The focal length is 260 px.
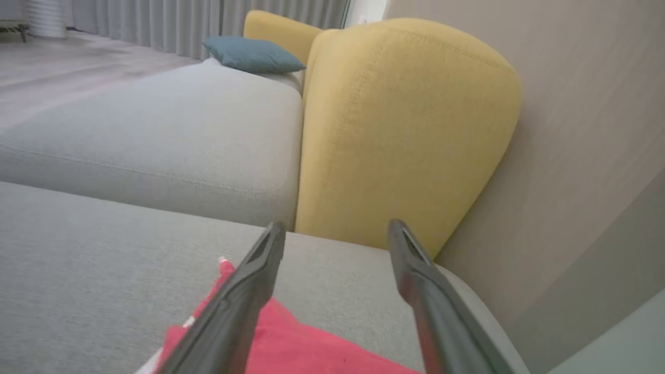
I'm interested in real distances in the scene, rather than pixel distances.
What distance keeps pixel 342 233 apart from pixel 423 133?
21.9 cm

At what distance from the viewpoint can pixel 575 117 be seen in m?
0.346

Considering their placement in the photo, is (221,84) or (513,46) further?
(221,84)

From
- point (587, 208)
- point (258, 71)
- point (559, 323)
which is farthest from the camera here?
point (258, 71)

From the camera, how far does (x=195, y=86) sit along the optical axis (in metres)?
0.820

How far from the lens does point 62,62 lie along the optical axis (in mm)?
1767

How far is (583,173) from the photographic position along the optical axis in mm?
326

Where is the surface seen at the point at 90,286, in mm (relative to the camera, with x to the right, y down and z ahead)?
(-207, 68, 211)

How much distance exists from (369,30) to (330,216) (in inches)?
11.80

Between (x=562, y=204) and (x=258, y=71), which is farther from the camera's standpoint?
(x=258, y=71)

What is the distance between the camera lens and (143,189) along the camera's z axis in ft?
1.450

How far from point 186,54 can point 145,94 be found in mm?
3087

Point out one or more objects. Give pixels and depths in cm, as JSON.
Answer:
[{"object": "beige wall", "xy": [571, 156], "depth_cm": 34.3}]

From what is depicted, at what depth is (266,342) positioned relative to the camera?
0.184 meters

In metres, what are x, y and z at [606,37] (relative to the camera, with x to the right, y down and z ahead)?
(0.368, -0.229, 0.319)

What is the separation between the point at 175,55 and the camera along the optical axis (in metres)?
2.868

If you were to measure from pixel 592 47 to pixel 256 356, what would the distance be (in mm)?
553

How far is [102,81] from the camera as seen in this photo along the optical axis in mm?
1634
